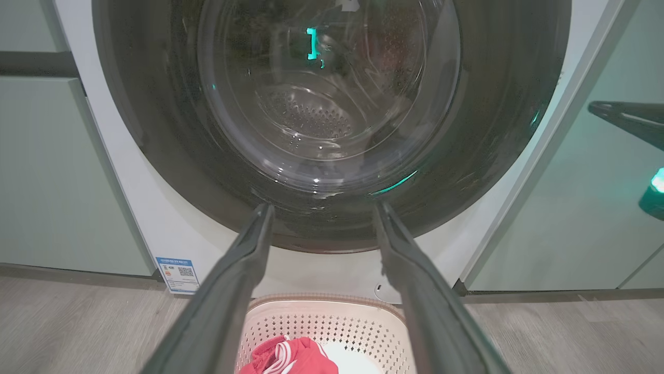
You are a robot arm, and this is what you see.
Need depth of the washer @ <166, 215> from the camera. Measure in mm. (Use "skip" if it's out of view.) about 419mm
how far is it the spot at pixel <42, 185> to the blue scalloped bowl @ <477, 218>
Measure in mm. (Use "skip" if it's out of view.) skip
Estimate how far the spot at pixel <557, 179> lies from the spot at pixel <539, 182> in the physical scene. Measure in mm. about 30mm
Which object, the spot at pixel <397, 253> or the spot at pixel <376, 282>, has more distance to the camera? the spot at pixel <376, 282>
